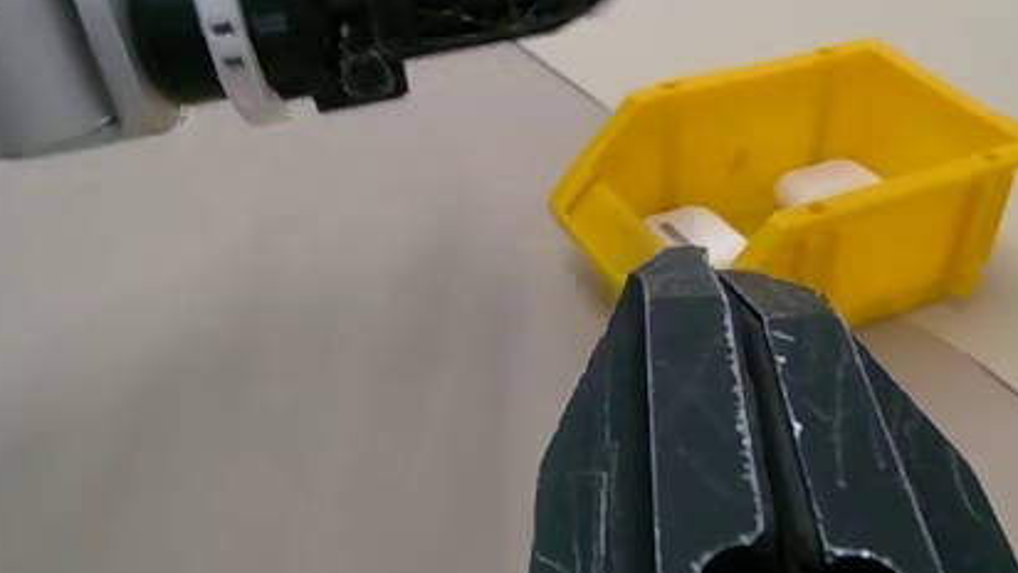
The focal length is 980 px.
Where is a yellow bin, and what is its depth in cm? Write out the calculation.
Position in the image: (712, 142)
Endpoints: (591, 145), (1005, 201)
Apparent span = sqrt((1005 - 591)^2 + (201 - 145)^2) = 418 px
Real span: about 16.8 cm
Distance = focal length * real span / apparent span = 980 * 16.8 / 418 = 39.4 cm
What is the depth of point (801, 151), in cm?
45.9
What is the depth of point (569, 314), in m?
0.413
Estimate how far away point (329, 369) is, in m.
0.380
